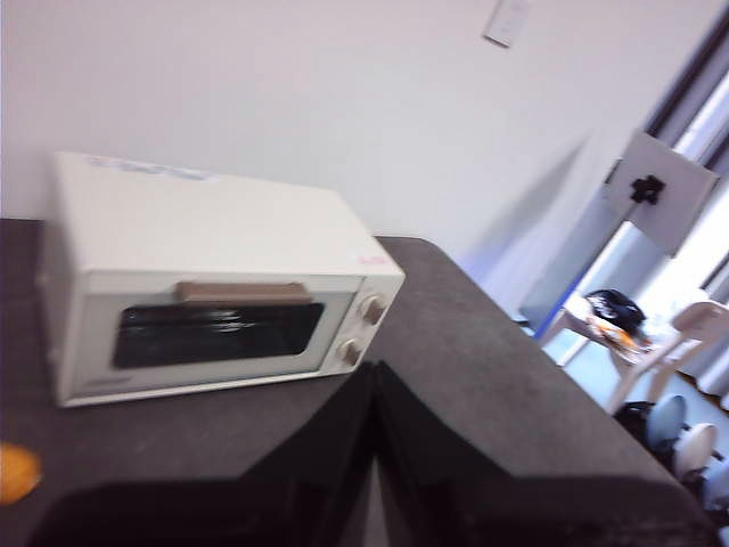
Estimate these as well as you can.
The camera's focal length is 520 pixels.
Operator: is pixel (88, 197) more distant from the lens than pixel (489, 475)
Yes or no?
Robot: Yes.
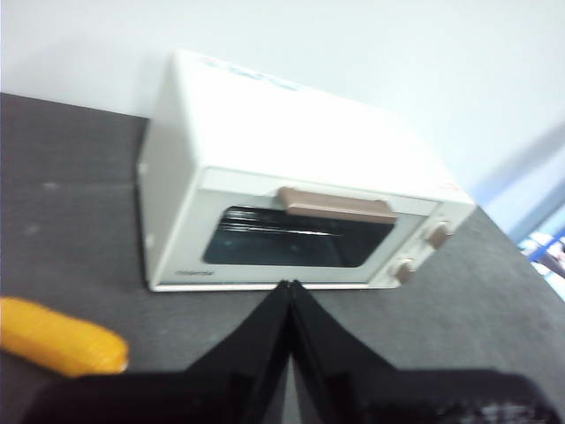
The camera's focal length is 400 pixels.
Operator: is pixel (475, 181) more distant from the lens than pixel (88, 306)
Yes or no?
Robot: Yes.
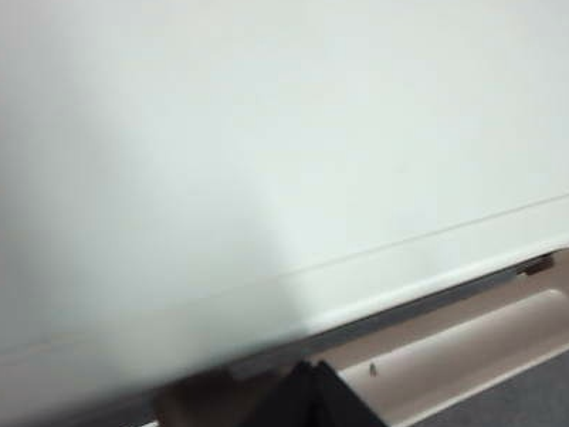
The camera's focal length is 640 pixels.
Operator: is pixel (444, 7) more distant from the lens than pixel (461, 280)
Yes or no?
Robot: Yes.
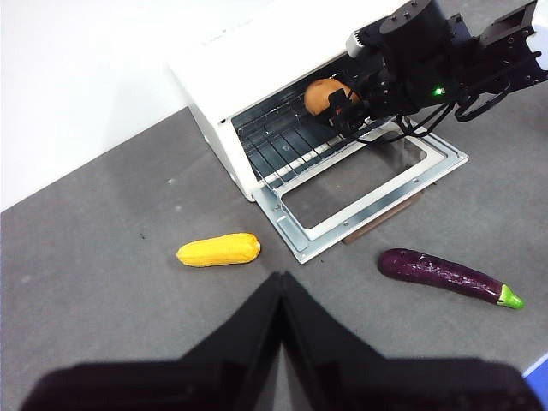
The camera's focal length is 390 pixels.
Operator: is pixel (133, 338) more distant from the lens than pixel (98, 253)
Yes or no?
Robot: No.
